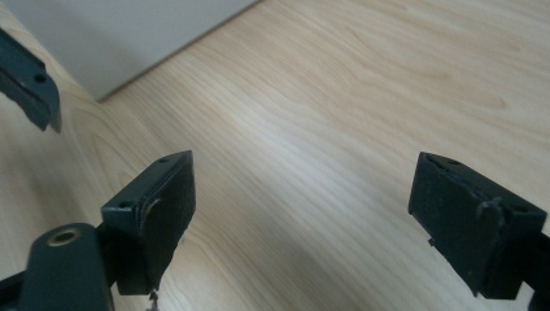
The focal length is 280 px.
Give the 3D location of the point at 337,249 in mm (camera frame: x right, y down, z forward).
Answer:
(35, 53, 156)

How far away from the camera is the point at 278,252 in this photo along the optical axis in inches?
6.25

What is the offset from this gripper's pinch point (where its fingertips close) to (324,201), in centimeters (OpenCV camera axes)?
(2.2, 2.2, 6.0)

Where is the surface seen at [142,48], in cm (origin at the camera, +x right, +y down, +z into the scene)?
(-11.1, -9.0, 23.5)

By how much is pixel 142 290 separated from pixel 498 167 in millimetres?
202

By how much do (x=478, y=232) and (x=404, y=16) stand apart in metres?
0.253

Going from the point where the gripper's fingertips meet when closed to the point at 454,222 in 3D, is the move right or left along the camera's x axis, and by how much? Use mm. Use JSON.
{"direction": "right", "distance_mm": 40}

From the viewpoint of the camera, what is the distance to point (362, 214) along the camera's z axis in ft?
0.543

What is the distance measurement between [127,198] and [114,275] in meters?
0.018

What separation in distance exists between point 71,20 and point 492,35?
32.5 centimetres

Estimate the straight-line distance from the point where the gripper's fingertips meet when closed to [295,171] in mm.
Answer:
73

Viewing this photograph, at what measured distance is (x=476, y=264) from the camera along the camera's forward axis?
6.9 centimetres

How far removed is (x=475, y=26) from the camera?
0.800 ft

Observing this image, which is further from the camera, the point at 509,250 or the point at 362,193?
the point at 362,193

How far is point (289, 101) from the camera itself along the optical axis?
217 millimetres

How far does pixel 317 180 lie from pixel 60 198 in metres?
0.174

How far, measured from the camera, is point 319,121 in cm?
20.5

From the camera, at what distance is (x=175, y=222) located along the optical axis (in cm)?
8.0

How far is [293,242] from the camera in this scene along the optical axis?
16.1cm

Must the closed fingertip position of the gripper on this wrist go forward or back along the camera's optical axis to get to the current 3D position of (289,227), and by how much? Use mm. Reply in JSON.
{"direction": "forward", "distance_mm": 53}

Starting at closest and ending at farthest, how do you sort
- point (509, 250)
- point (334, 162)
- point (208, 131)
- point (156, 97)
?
point (509, 250), point (334, 162), point (208, 131), point (156, 97)

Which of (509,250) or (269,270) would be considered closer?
(509,250)

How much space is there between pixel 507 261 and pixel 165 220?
83 mm

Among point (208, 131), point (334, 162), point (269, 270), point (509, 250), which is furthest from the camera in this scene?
point (208, 131)

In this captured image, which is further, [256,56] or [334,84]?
[256,56]

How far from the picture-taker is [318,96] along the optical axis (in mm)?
217

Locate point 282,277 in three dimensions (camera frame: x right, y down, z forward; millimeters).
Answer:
(4, 66, 151)
